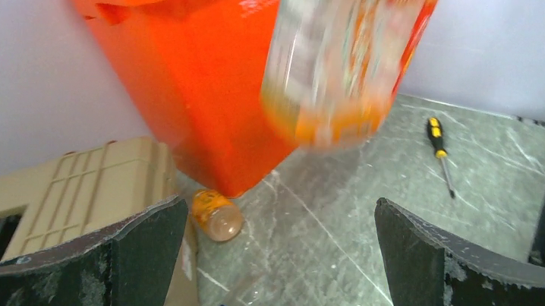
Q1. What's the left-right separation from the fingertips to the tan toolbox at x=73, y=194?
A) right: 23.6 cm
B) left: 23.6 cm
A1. B) left: 23.6 cm

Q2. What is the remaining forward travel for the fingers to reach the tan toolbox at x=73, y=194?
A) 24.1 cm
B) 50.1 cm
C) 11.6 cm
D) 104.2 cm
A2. C) 11.6 cm

